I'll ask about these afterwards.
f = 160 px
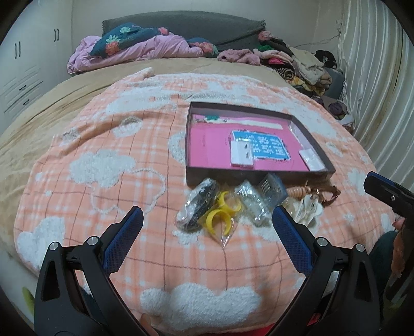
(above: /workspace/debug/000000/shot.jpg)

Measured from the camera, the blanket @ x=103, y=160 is 26 cm away.
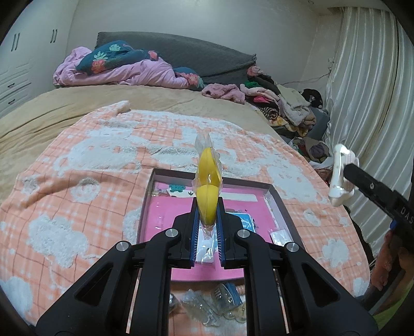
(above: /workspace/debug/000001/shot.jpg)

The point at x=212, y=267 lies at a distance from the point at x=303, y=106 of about 195 cm.
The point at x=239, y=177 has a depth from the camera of 45 cm.
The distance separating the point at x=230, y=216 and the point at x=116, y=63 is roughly 148 cm.
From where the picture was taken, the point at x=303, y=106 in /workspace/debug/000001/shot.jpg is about 154 cm away.
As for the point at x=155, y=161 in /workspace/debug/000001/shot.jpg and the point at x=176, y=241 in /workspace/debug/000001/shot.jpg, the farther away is the point at x=155, y=161 in /workspace/debug/000001/shot.jpg.
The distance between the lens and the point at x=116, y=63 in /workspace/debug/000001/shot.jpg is 99 cm.
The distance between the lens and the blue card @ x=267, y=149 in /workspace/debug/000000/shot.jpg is 32 cm.
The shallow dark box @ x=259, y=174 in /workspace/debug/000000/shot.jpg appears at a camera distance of 23 cm.
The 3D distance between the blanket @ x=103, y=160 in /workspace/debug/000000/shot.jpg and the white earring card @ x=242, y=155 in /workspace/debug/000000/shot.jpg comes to 26 cm.
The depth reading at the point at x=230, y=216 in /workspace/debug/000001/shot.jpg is 9 cm.
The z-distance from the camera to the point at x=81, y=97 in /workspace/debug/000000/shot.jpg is 50 cm.
